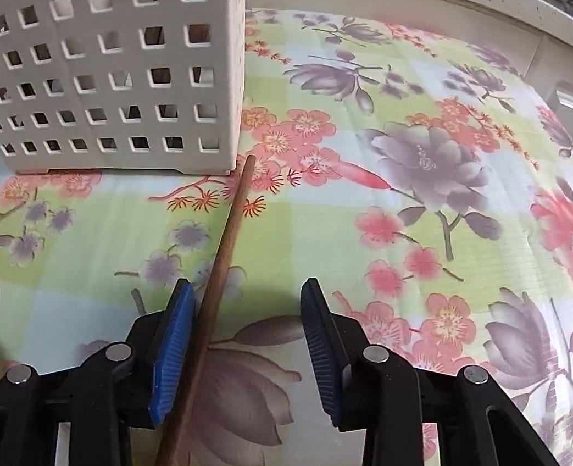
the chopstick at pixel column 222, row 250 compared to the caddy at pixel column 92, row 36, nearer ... the caddy
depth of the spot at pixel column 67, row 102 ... 12 cm
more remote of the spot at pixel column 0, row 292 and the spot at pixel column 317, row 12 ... the spot at pixel column 317, row 12
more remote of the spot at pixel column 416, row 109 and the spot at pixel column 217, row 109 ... the spot at pixel column 416, row 109
